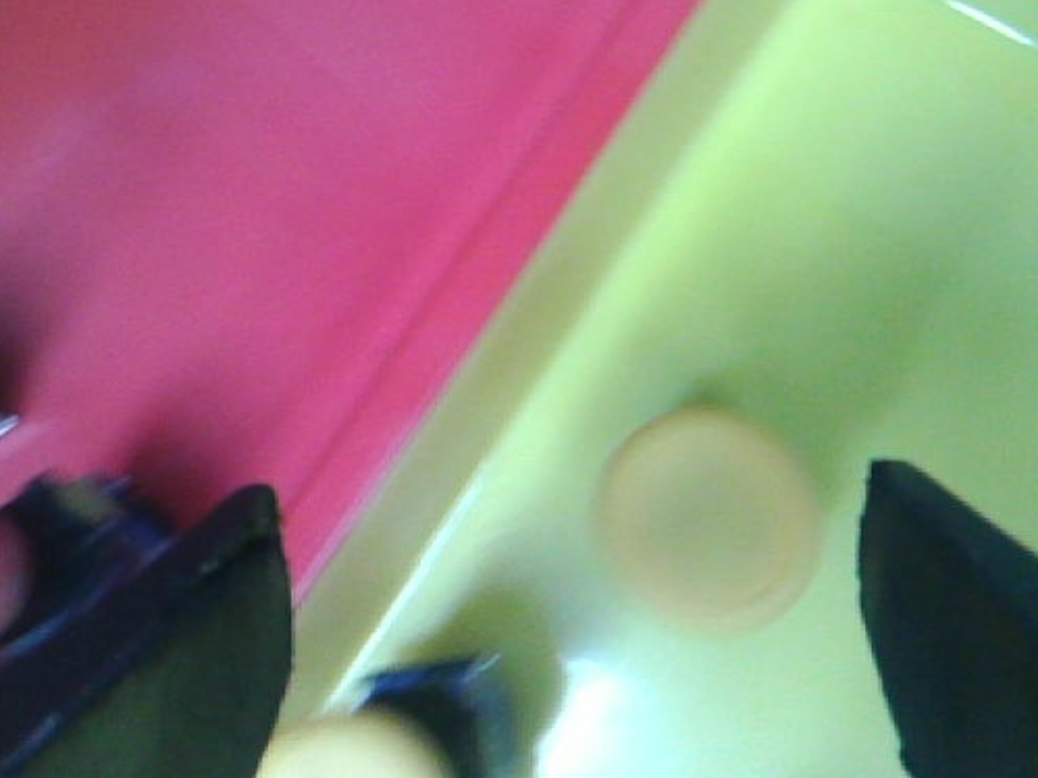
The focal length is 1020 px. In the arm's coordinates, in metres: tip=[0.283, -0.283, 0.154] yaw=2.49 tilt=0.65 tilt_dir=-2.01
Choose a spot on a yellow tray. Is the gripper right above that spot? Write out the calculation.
Yellow tray: pixel (907, 213)
Going straight down, the gripper lands at: (644, 554)
Gap right in the image ≈ 0.059 m
Gap up in the image ≈ 0.078 m
Image right, in the arm's axes = (cos(yaw), sin(yaw)) = (cos(2.49), sin(2.49)) = (-0.795, 0.606)
Image up, in the arm's axes = (-sin(yaw), cos(yaw)) = (-0.606, -0.795)
Move = gap right × image right + gap up × image up = 0.059 × (-0.795, 0.606) + 0.078 × (-0.606, -0.795) = (-0.094, -0.026) m
New position = tip + move = (0.283, -0.283) + (-0.094, -0.026) = (0.189, -0.309) m
Length of the move = √((-0.094)² + (-0.026)²) = 0.098 m
Lined up (within 0.02 m)? 0.098 ≥ 0.02, so no
